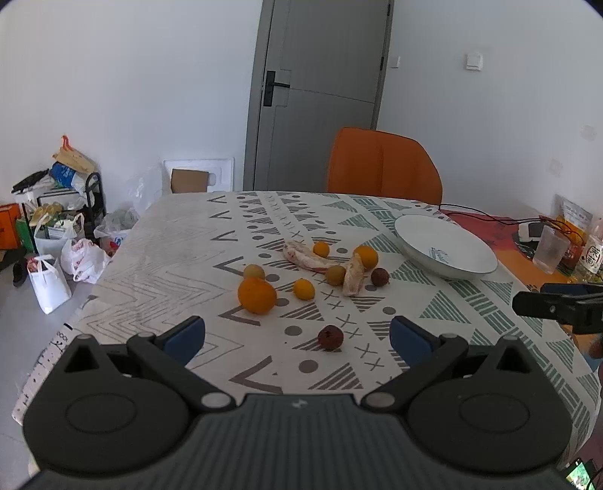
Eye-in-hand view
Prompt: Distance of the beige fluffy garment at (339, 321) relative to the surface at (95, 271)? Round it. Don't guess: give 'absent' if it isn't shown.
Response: absent

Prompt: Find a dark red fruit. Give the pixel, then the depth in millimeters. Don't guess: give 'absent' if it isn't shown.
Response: (331, 337), 258mm

